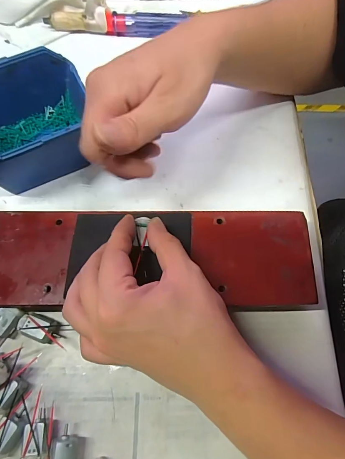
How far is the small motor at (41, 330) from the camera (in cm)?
24.6
